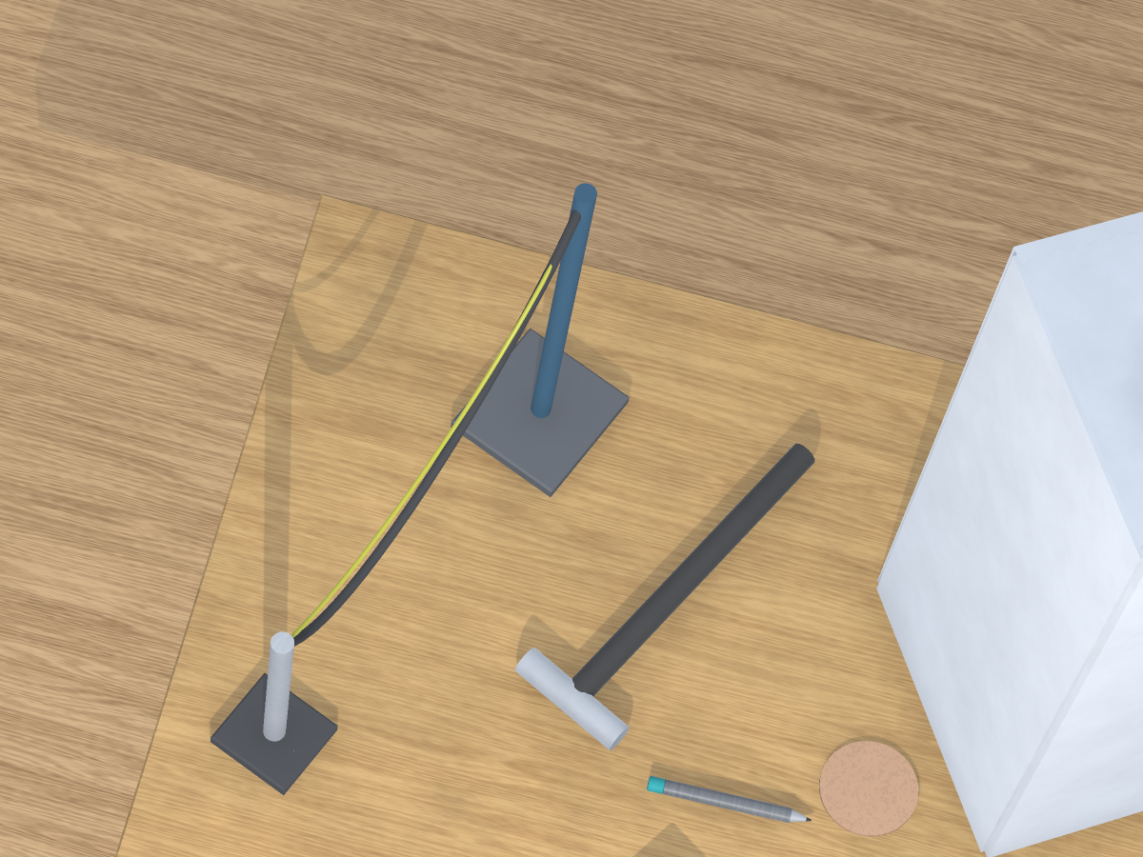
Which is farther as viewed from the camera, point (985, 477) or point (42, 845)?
point (42, 845)

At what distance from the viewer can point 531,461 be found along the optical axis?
3935mm

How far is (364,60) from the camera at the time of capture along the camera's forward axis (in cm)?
508.8

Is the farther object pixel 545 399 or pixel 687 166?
pixel 687 166

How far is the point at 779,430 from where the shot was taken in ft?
13.082

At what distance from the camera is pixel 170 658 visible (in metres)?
4.757

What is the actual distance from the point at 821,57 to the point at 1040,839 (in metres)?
1.538

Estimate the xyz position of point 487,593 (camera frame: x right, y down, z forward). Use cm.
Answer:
(-7.5, 14.7, 389.4)

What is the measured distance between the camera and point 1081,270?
3334mm

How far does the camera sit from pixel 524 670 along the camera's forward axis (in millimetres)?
3844

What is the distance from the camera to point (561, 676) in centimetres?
384.0

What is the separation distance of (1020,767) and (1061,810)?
0.132 metres

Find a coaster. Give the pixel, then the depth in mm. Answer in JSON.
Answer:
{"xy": [869, 788], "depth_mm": 3846}

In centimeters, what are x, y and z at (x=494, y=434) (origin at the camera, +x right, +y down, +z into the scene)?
(-6.9, 0.6, 394.2)

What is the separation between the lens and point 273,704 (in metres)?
3.721

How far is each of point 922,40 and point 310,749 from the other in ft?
5.515

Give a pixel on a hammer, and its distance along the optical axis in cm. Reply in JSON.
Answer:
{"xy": [657, 608], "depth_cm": 387.5}

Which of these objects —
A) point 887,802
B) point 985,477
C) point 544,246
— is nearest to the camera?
point 985,477

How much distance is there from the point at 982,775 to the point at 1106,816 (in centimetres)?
14.1
